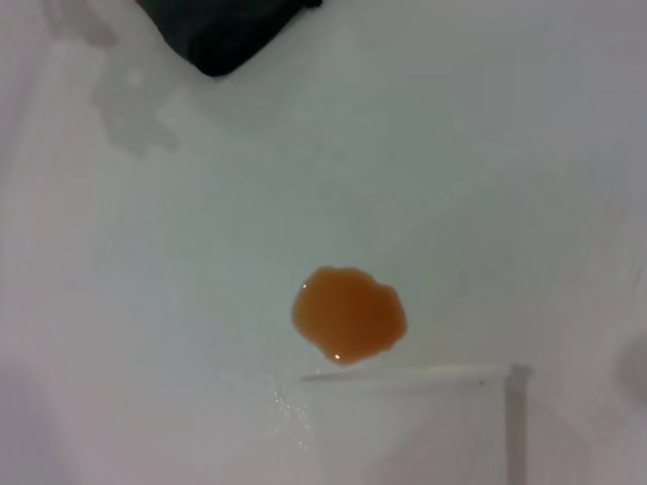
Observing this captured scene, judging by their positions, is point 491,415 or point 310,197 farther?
point 310,197

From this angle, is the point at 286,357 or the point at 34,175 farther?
the point at 34,175

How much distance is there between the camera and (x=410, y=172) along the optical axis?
27.7 cm

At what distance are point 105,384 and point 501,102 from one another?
0.717ft

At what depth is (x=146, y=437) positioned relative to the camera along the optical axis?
266 millimetres

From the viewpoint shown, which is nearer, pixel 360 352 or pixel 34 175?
pixel 360 352

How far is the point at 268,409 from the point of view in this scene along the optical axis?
26.0cm

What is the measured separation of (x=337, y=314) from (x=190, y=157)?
10.7cm

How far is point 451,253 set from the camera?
265 millimetres

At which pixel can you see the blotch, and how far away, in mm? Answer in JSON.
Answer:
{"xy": [348, 313], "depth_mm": 263}

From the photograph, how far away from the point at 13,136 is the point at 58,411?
0.14 meters

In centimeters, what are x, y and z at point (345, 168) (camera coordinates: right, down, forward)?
(0.7, -3.5, 28.3)

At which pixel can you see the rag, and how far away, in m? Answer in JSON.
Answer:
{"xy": [227, 29], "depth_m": 0.286}

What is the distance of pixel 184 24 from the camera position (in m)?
0.29

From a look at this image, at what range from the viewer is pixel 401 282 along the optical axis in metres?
0.27

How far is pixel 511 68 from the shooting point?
0.923ft

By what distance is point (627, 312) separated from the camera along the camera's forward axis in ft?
0.81

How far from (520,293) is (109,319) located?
183mm

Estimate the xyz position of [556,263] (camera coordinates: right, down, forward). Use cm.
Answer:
(9.4, 0.8, 25.7)
